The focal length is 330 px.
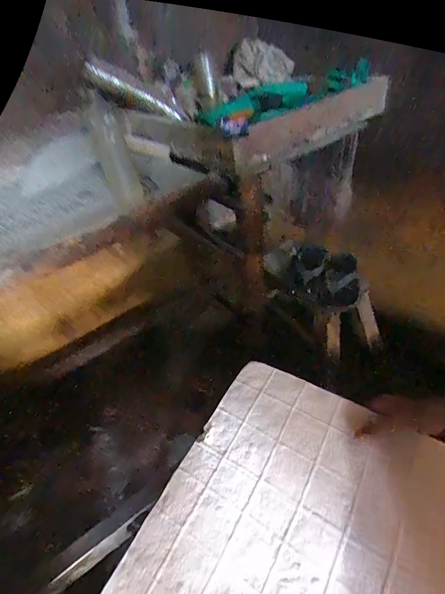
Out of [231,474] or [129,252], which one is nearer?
[231,474]

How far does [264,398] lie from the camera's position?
0.628m

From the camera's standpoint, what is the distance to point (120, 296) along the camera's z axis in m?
1.403

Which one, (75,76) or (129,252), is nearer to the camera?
(75,76)

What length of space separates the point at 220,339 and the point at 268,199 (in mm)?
638

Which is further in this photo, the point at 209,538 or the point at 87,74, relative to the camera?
the point at 87,74

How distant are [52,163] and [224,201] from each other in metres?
0.539

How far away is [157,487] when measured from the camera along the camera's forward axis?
122.3 centimetres

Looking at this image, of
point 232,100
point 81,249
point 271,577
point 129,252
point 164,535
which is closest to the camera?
point 271,577

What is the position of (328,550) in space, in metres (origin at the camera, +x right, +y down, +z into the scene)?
(0.146, 0.351, 0.462)

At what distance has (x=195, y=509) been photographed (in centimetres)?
51.7

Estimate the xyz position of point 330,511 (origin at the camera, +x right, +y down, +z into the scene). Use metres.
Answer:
(0.160, 0.317, 0.495)

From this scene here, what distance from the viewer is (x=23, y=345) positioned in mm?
1317

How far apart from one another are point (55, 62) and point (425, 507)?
1.224 metres

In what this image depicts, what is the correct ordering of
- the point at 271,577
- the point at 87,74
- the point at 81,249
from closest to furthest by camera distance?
the point at 271,577, the point at 81,249, the point at 87,74

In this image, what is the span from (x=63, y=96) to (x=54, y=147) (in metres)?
0.146

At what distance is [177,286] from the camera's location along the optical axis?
4.445 ft

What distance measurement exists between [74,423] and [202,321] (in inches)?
24.44

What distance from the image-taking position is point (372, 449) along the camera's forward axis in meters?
0.543

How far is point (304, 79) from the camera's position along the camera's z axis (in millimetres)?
946

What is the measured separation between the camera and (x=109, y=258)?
1.290 metres

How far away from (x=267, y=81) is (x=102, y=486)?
4.695 ft

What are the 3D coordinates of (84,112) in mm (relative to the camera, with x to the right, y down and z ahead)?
(-392, -523, 950)
